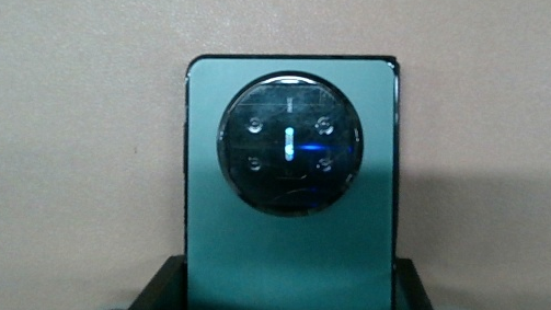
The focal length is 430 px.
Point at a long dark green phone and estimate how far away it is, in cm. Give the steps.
Position in the image: (290, 147)
Endpoints: (186, 219), (394, 219)
Apparent size = 394 - 186 = 208 px
Physical size ~ 6.7 cm
Depth = focal length * physical size / apparent size = 430 * 6.7 / 208 = 13.9 cm
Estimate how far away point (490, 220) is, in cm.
15.2
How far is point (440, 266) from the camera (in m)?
0.152
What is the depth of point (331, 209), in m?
0.136
